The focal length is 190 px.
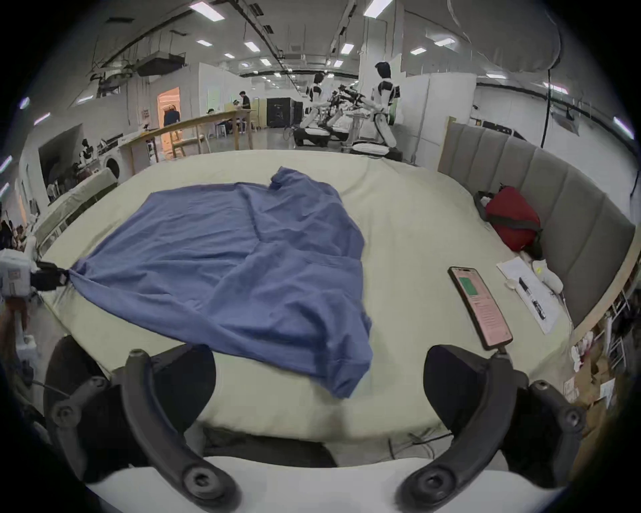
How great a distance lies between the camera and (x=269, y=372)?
0.163 m

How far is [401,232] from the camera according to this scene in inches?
14.68

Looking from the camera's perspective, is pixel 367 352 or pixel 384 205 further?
pixel 384 205

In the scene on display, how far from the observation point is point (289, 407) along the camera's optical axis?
139mm

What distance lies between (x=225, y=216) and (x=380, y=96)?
95.51 inches

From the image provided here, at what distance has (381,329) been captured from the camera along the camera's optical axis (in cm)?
21.1

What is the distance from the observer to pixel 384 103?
1684 millimetres

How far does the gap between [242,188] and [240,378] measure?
43.7 cm

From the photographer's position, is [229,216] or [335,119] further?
[335,119]

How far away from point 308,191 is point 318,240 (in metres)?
0.143

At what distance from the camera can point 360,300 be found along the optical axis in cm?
23.2

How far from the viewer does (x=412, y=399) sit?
146mm

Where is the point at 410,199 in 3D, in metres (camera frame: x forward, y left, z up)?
(0.514, -0.271, 0.173)

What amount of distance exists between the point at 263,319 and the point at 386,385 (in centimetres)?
14.9

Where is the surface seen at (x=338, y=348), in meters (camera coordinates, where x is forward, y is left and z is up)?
(0.160, -0.017, -0.084)

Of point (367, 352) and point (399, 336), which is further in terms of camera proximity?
point (399, 336)

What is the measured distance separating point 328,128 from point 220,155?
3729 millimetres

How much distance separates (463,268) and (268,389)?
370mm

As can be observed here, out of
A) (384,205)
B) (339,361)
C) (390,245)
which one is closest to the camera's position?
(339,361)

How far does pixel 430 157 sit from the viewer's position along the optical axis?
2.378 metres

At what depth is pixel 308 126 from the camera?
3206mm

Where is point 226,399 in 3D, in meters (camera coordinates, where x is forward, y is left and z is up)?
(0.134, 0.091, -0.138)

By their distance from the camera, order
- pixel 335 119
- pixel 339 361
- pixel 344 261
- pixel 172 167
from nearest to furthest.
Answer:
1. pixel 339 361
2. pixel 344 261
3. pixel 172 167
4. pixel 335 119
